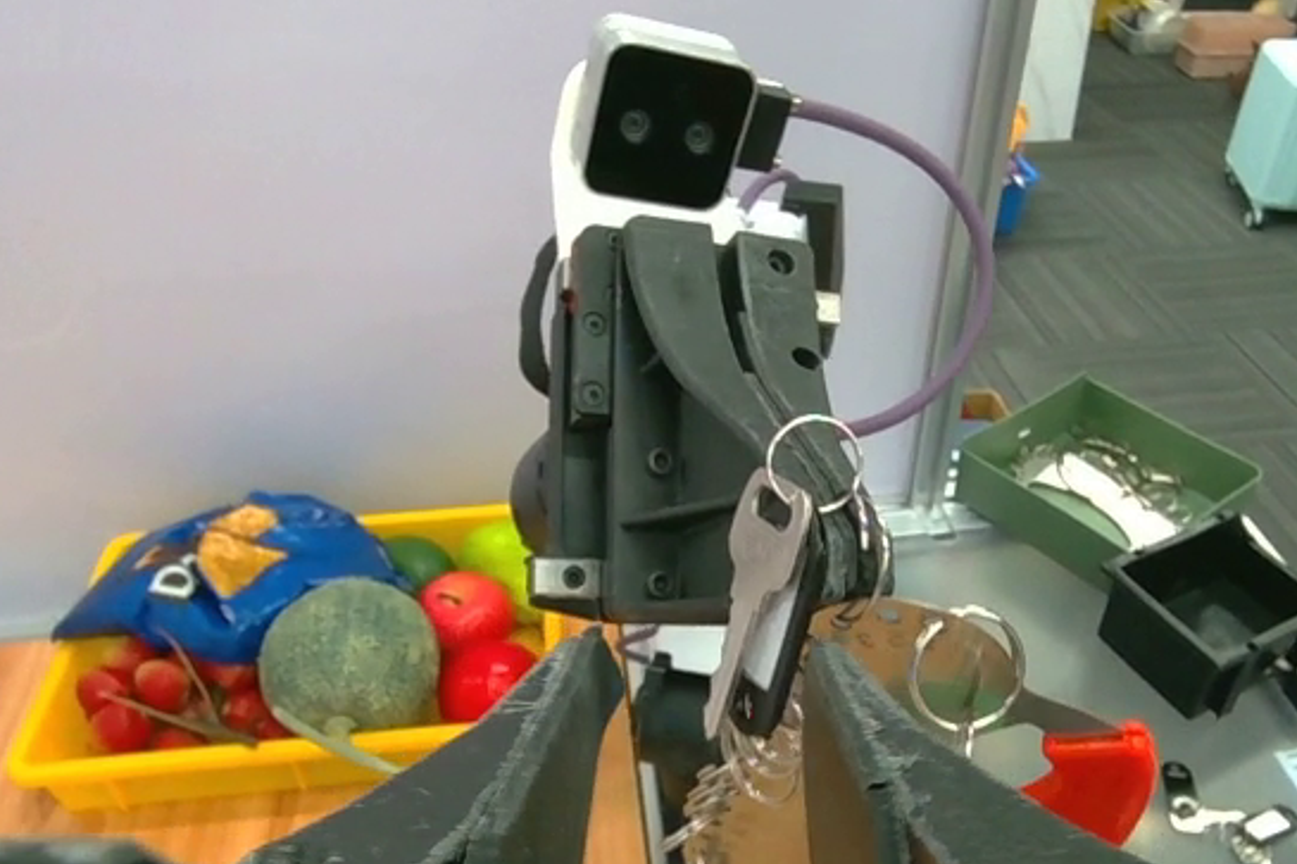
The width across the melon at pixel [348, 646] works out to 11.6 centimetres.
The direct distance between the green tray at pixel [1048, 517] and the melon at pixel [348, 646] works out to 58.6 centimetres.
